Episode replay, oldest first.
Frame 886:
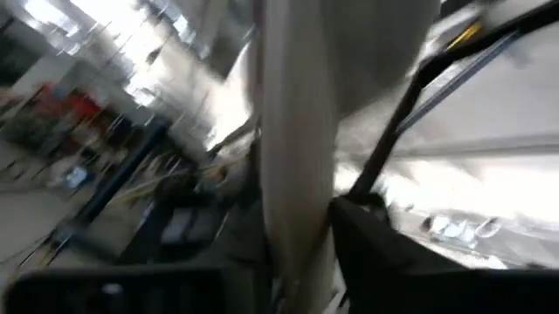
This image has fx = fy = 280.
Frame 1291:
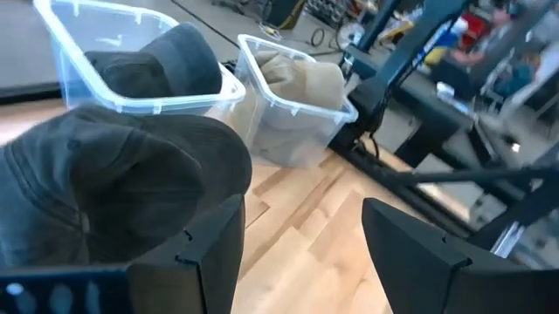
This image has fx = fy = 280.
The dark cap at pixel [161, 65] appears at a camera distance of 38.6 centimetres.
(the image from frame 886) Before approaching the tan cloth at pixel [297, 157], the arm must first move 0.5 centimetres left and 2.8 centimetres up.
